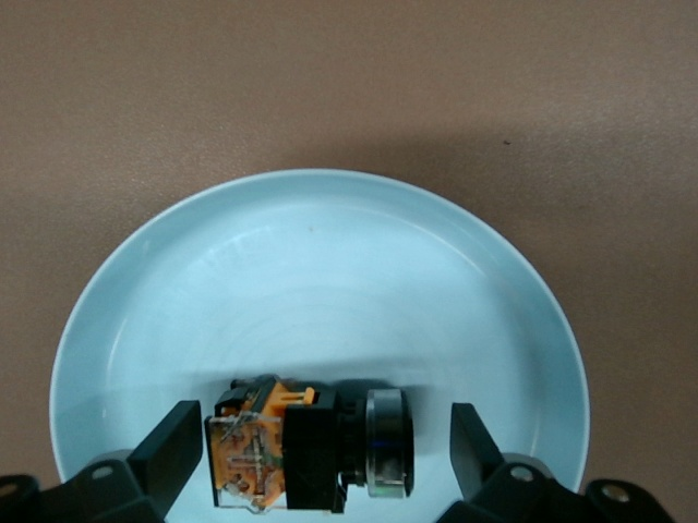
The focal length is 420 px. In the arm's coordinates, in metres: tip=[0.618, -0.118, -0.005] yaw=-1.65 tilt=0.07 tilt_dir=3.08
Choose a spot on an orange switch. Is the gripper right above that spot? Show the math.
Orange switch: at (311, 447)
Going straight down, the gripper lands at: (325, 425)
Gap right in the picture ≈ -0.003 m
Gap up in the picture ≈ 0.010 m, after correcting for the viewing angle (in raw pixels, the point is below the landing spot)
Picture right, in the arm's axes = (cos(yaw), sin(yaw)) = (cos(-1.65), sin(-1.65)) = (-0.079, -0.997)
Picture up, in the arm's axes = (-sin(yaw), cos(yaw)) = (0.997, -0.079)
Move = gap right · picture right + gap up · picture up = -0.003 · (-0.079, -0.997) + 0.010 · (0.997, -0.079) = (0.010, 0.002) m
New position = tip + move = (0.618, -0.118) + (0.010, 0.002) = (0.628, -0.116) m
Length of the move = √(0.010² + 0.002²) = 0.010 m
Lined up (within 0.02 m)? 0.010 < 0.02, so yes
